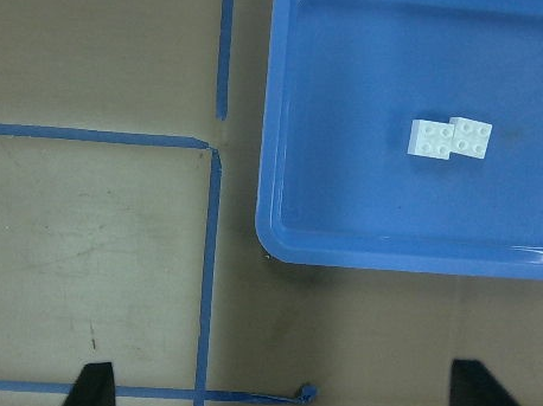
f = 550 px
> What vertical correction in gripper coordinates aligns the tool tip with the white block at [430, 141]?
It's 4.5 cm up in the gripper's frame.
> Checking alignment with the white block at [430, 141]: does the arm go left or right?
Right, no doubt.
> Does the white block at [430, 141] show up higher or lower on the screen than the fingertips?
In the image, the white block at [430, 141] appears higher than the fingertips.
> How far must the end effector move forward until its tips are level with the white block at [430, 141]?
The white block at [430, 141] is 34.2 cm ahead.
